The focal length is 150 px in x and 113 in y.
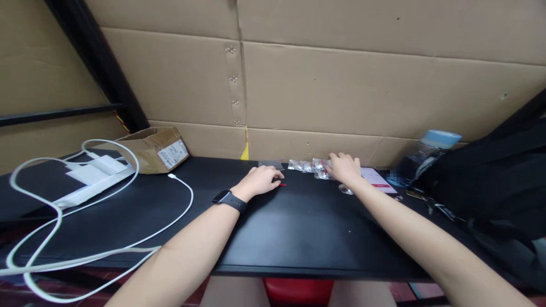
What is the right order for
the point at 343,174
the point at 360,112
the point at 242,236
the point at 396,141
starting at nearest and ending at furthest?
the point at 242,236
the point at 343,174
the point at 360,112
the point at 396,141

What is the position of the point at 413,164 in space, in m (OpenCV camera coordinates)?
(0.462, 0.046, 0.439)

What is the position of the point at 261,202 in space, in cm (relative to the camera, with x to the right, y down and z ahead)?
(-3.0, 17.2, 38.9)

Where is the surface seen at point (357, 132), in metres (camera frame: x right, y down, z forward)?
(0.283, -0.092, 0.468)

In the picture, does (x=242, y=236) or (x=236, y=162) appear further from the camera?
(x=236, y=162)

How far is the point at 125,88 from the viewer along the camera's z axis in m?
0.434

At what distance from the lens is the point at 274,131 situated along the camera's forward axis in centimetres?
50.2

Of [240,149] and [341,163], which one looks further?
[240,149]

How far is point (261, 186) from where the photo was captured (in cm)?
34.5

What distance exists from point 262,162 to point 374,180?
408 millimetres

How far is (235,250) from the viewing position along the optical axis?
10.79 inches

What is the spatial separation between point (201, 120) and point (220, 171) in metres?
0.274

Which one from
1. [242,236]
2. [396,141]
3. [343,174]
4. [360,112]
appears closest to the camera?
[242,236]

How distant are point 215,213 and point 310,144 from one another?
0.391 meters

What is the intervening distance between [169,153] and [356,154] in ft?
2.092

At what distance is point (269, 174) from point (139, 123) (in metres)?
0.464

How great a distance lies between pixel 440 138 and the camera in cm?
35.3

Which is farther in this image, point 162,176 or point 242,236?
point 162,176

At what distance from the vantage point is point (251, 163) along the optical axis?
0.608 meters

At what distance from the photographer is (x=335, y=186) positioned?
1.498ft

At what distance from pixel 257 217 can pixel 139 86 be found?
55.8 centimetres

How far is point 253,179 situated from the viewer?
1.139ft

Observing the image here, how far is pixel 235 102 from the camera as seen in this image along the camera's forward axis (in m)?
0.438
